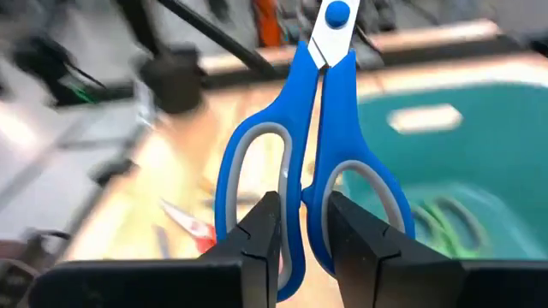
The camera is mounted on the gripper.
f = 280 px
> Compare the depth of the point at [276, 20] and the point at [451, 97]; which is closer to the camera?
point at [451, 97]
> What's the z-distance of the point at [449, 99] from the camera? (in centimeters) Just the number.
25.4
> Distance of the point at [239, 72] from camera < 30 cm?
nope
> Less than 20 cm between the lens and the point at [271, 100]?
nope
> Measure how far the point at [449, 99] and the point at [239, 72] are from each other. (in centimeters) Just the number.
42.5
